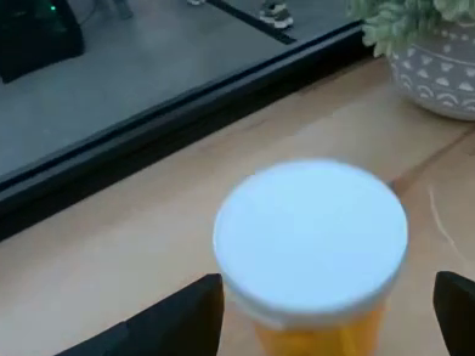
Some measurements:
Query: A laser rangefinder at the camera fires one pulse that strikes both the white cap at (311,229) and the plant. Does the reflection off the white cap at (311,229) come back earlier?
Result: yes
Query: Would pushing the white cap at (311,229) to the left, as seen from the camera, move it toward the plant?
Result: no
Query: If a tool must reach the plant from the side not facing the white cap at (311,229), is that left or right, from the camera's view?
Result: right
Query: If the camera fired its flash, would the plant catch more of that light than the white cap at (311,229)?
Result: no
